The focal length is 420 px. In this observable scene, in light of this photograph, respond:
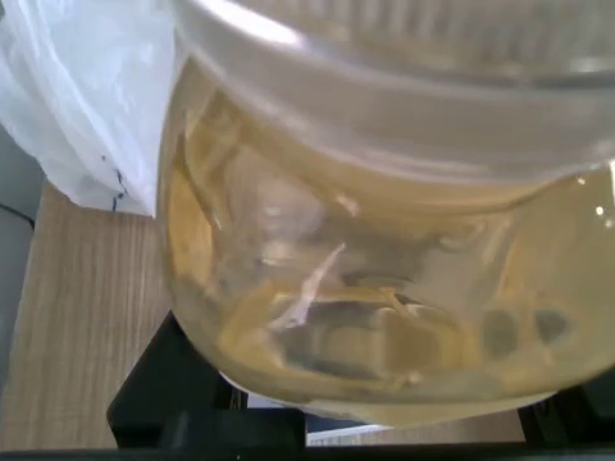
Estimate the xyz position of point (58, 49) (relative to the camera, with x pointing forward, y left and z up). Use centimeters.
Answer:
(20.9, 12.1, 8.8)

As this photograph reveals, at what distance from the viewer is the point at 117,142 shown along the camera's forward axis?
0.200 metres

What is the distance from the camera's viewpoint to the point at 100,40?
0.213 metres

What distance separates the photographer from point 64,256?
0.842 feet

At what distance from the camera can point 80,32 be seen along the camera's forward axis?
0.695 ft

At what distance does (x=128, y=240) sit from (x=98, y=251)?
0.018m

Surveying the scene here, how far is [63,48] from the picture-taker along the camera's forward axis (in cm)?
20.9

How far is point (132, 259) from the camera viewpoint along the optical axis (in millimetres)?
266

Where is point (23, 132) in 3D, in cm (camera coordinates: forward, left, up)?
(26.4, 17.2, 6.0)

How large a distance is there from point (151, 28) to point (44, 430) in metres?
0.217

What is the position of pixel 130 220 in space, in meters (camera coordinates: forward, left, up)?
(0.275, 0.113, 0.006)

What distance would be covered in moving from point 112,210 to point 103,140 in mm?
74

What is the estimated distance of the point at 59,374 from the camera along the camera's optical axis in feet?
0.755

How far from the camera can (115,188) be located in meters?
0.258

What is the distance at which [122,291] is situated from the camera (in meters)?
0.257

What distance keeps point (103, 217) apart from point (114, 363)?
91 millimetres

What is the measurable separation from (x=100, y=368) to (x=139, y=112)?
14.0 centimetres

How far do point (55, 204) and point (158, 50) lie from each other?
11.8 centimetres
